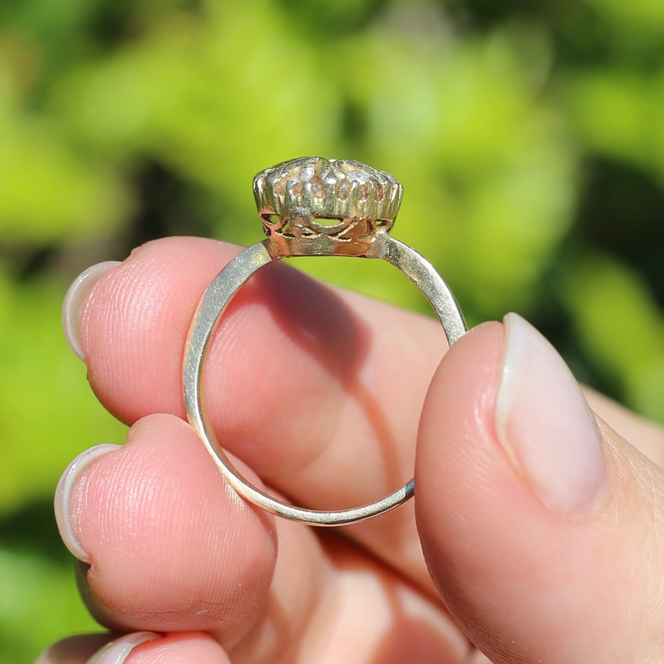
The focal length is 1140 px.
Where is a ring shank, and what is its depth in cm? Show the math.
Location: (208, 327)
Edge pixels: (216, 462), (401, 244)
Span in the image = sqrt((401 - 216)^2 + (462 - 244)^2) = 286 px
Actual span: about 2.1 cm
Depth = focal length * actual span / span in the image = 1140 * 2.1 / 286 = 8.4 cm
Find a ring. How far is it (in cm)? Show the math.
Location: (307, 234)
Edge pixels: (257, 504), (344, 159)
Span in the image = sqrt((344 - 257)^2 + (504 - 159)^2) = 356 px
Actual span: about 2.5 cm
Depth = focal length * actual span / span in the image = 1140 * 2.5 / 356 = 8.0 cm
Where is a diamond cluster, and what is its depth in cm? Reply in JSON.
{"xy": [325, 199], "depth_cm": 7.7}
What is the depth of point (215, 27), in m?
0.12
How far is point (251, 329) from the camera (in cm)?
8.8
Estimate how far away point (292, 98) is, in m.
0.12
